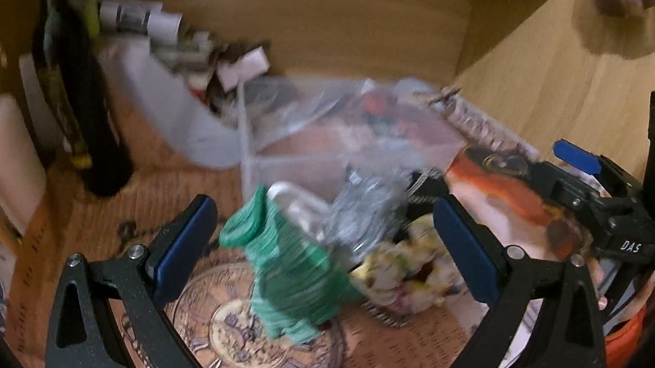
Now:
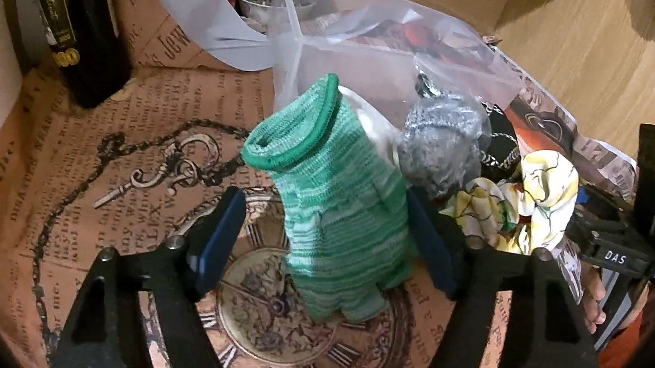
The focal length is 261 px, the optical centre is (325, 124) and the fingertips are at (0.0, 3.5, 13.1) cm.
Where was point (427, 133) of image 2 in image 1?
[347, 213]
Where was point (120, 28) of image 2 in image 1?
[120, 136]
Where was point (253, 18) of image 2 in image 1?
[225, 116]
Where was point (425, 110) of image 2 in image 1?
[347, 195]
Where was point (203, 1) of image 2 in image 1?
[181, 111]
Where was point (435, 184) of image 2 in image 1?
[352, 248]
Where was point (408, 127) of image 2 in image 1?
[334, 209]
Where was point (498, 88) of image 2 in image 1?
[433, 155]
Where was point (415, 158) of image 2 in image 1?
[336, 232]
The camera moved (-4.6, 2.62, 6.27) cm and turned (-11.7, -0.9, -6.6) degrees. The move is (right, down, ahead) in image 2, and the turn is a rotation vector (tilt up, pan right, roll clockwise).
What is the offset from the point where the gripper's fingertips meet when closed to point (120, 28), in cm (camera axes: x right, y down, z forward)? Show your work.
Match in image 1: (120, 136)
Lens distortion: too large to triangulate
Depth ≈ 17.3 cm
Right of the camera ≈ -19.0 cm
Down from the camera ≈ -8.9 cm
Offset = (right, down, depth) - fingertips = (-19.0, -8.9, 17.3) - (0.0, 3.5, 13.1) = (-19.0, -12.4, 4.2) cm
Between the fingers? no
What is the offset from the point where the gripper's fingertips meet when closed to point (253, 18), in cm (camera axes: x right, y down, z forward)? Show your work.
Match in image 1: (225, 116)
Lens distortion: too large to triangulate
Depth ≈ 28.9 cm
Right of the camera ≈ -8.8 cm
Down from the camera ≈ -12.9 cm
Offset = (right, down, depth) - fingertips = (-8.8, -12.9, 28.9) - (0.0, 3.5, 13.1) = (-8.8, -16.4, 15.8) cm
Between the fingers? no
